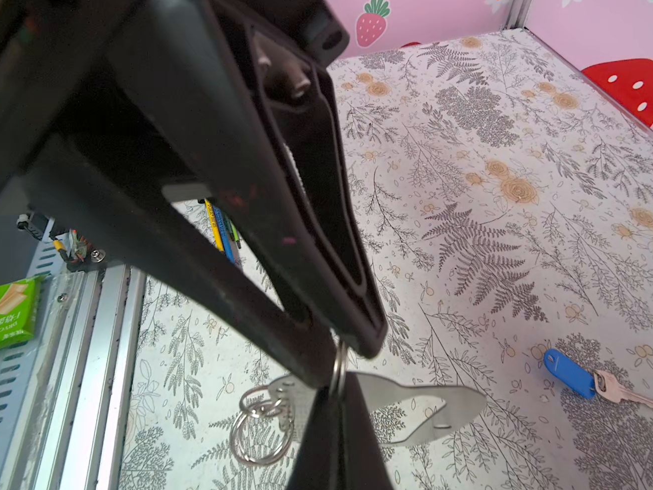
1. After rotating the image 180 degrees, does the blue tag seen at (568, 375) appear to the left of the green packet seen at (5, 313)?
yes
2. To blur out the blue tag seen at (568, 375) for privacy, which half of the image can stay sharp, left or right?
left
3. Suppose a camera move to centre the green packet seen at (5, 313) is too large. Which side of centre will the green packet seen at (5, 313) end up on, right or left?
right
